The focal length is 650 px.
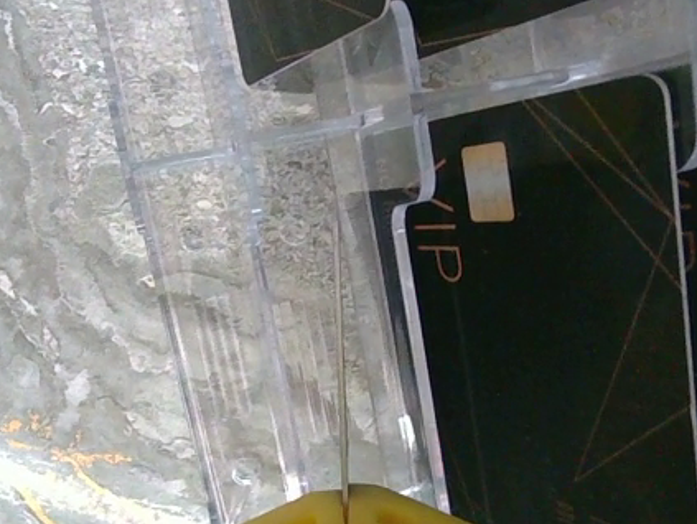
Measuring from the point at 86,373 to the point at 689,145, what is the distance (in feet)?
0.472

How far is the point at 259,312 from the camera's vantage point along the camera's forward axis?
16.2 cm

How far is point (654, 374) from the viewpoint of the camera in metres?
0.076

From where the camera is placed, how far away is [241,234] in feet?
0.522

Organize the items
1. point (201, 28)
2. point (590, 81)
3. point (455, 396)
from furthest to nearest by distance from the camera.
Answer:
point (201, 28)
point (455, 396)
point (590, 81)

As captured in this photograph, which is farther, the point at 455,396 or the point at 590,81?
the point at 455,396

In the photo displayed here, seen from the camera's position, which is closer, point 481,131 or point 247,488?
point 481,131

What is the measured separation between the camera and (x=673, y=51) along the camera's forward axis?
68mm

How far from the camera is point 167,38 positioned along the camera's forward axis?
0.493 feet

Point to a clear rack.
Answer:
(287, 261)

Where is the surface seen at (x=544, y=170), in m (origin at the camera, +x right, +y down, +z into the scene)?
(0.025, -0.012, 0.082)

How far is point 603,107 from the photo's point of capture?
0.074 m

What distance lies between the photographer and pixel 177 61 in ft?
0.496

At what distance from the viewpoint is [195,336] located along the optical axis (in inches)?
6.37

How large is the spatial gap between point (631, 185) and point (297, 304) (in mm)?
102

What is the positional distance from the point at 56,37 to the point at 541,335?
128 millimetres

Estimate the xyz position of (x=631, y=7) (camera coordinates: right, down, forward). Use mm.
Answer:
(31, -28, 70)

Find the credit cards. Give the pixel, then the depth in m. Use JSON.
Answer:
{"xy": [551, 376], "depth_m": 0.089}

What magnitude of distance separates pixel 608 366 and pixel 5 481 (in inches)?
6.03
